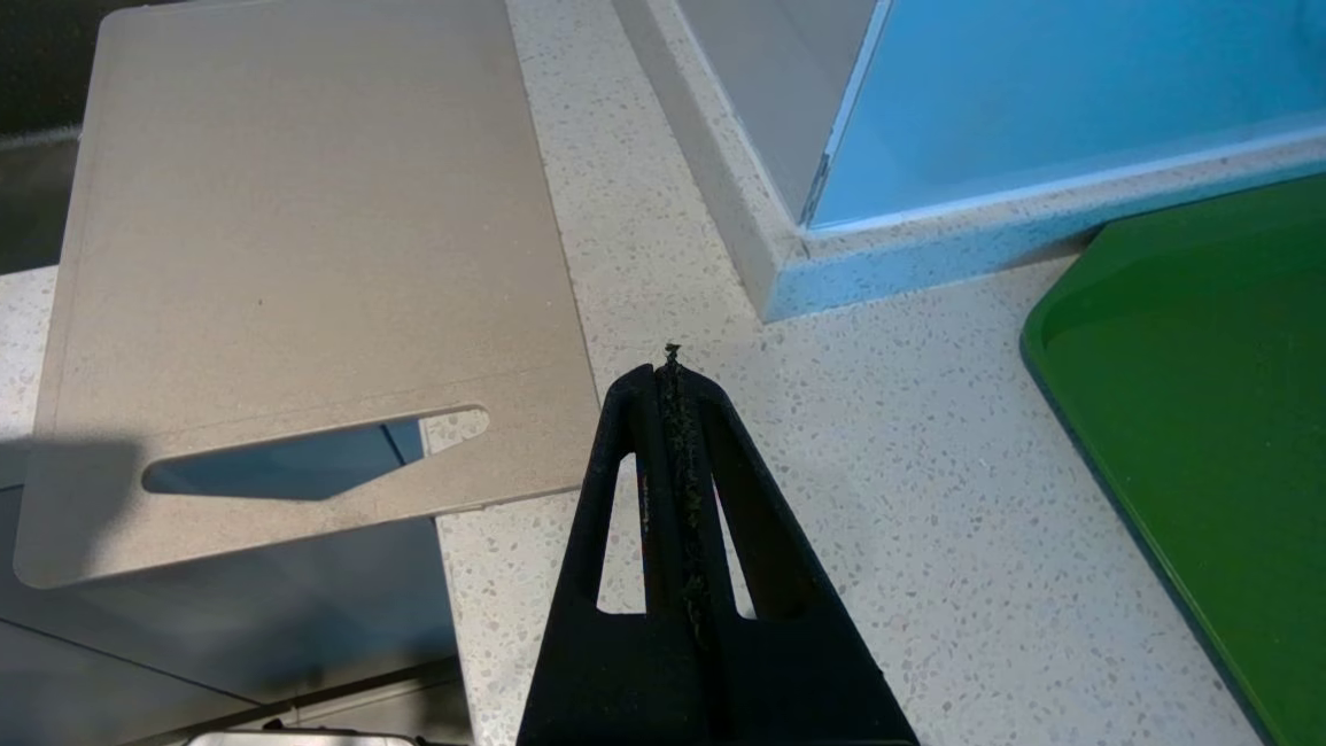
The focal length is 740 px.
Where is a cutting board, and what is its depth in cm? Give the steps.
Position in the image: (312, 285)
Edge pixels: (53, 305), (551, 211)
Size in pixels = sqrt((551 - 53)^2 + (305 - 211)^2) = 507 px
Real size: about 25.2 cm
Distance from the camera = focal length * real size / size in pixels = 740 * 25.2 / 507 = 36.8 cm
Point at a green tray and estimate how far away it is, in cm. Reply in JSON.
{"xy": [1175, 328], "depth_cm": 35.8}
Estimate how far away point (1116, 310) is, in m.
0.358
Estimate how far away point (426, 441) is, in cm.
33.1
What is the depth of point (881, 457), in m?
0.329
